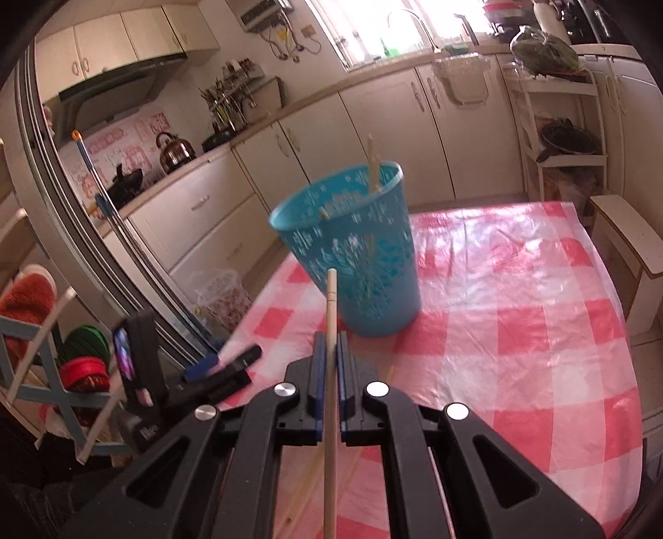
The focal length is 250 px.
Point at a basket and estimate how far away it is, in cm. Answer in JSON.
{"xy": [364, 238], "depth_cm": 19.6}
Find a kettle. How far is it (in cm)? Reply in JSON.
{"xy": [178, 152], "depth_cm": 121.7}
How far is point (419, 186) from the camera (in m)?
1.146
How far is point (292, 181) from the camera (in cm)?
138.0
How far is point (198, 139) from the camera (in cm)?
161.5
